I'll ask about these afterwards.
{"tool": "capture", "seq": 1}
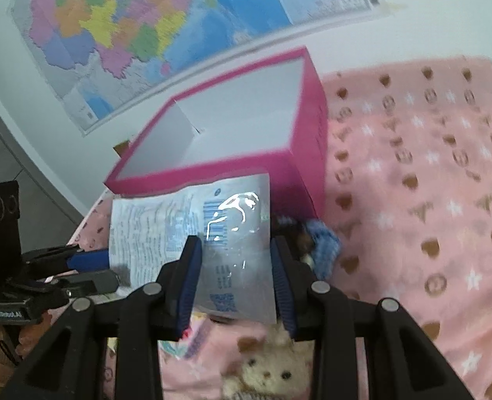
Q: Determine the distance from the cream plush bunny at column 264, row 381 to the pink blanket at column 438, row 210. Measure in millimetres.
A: ~217 mm
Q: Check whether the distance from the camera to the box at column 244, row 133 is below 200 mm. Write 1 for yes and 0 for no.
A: 0
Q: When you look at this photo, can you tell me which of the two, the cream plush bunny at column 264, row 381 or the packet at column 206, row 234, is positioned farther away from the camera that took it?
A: The cream plush bunny
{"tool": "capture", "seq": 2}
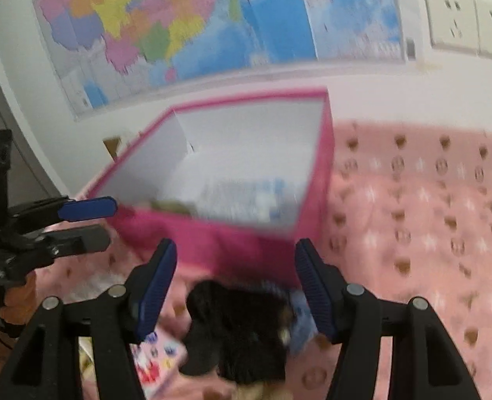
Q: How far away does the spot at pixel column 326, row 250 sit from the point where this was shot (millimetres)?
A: ~254 mm
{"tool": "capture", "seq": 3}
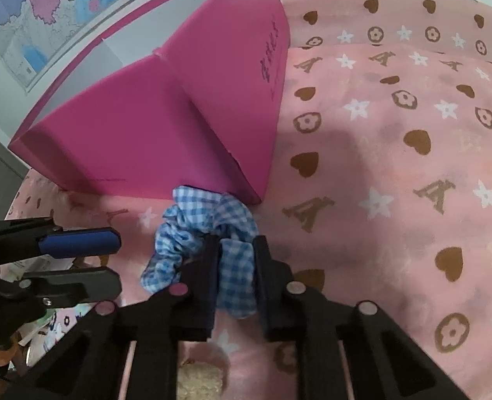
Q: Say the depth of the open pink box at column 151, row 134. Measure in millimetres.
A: ~99 mm
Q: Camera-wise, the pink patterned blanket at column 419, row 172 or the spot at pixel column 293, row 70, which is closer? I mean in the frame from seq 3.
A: The pink patterned blanket at column 419, row 172
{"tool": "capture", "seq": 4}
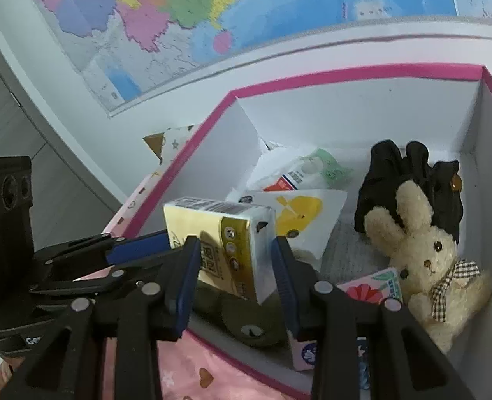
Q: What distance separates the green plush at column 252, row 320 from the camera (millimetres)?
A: ~156 mm
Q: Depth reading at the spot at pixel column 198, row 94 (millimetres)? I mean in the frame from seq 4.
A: ~359 mm
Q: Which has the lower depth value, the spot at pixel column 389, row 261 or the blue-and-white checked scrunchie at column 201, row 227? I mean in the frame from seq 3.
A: The spot at pixel column 389, row 261
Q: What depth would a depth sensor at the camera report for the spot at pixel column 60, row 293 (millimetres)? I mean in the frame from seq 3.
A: ~77 mm
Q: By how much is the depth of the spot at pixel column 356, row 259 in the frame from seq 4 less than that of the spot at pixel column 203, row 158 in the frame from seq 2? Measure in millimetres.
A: 271 mm
